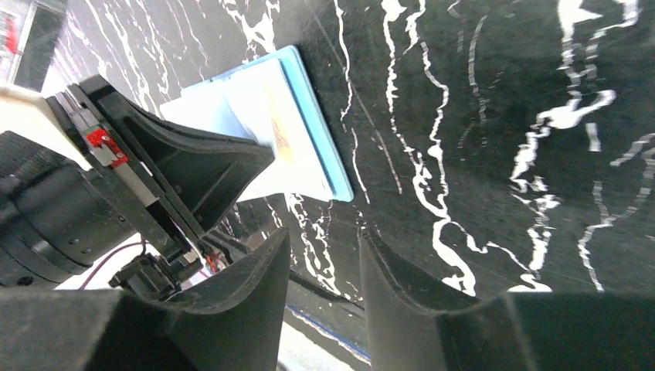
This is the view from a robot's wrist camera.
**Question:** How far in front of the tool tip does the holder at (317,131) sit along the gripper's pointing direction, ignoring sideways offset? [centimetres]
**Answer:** 8.1

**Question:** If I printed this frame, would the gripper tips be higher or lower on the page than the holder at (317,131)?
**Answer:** Lower.

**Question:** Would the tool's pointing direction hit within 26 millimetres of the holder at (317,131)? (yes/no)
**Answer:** Yes.

